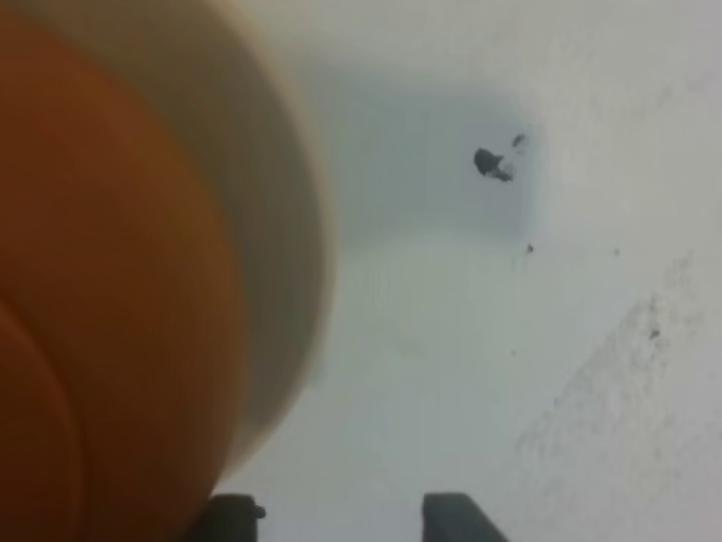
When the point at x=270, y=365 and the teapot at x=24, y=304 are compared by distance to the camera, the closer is the teapot at x=24, y=304.
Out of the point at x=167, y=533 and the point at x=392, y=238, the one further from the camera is the point at x=392, y=238.
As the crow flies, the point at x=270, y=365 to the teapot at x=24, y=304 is 8 cm.
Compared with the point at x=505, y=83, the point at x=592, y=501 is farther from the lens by 4 cm.
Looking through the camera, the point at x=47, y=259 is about 9 cm away.
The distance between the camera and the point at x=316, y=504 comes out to 17 cm.
